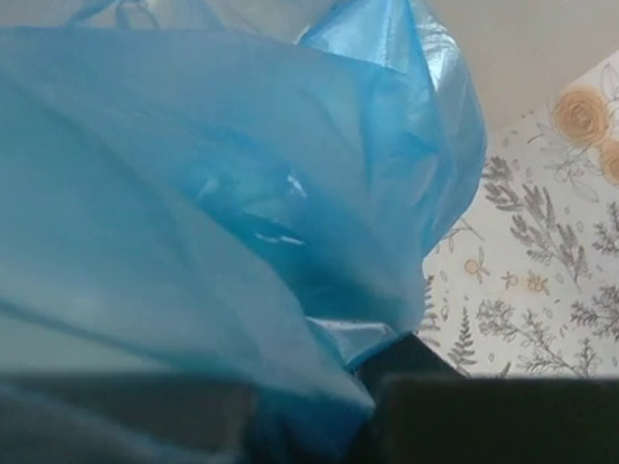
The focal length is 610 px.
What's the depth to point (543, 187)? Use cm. about 39.2 centimetres
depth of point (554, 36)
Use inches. about 9.0 inches
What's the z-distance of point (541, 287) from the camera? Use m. about 0.385 metres
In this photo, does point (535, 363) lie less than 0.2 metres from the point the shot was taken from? nope
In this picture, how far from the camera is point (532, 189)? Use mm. about 392 millimetres
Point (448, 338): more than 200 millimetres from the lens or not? yep
